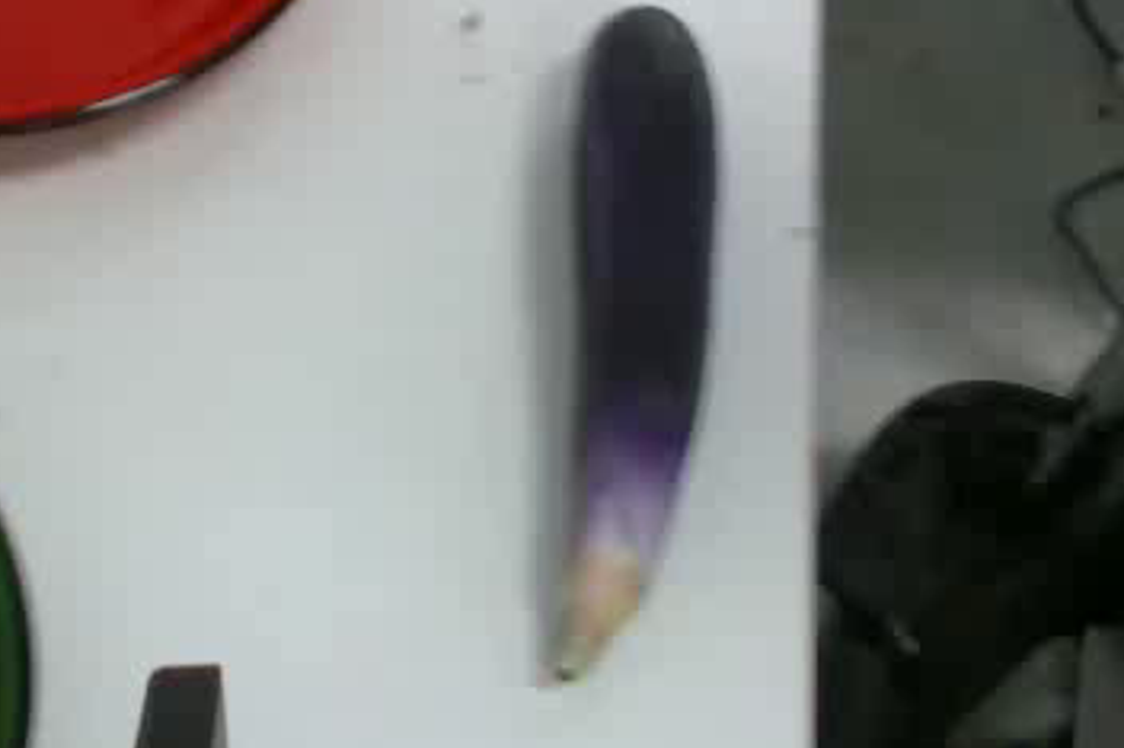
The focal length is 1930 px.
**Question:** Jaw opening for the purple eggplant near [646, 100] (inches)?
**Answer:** 1.2 in

